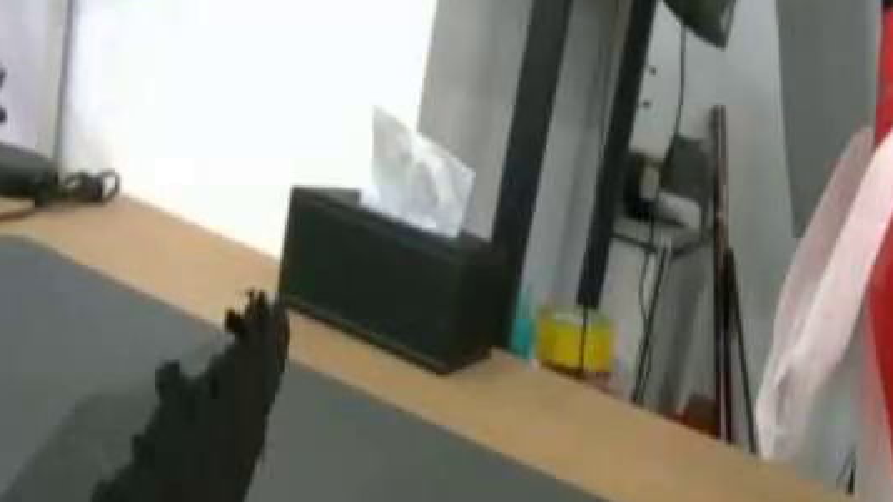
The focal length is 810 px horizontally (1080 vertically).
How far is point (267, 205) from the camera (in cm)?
102.1
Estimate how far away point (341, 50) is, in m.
0.97
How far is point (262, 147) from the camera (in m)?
1.01
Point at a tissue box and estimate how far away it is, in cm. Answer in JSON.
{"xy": [414, 292], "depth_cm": 86.9}
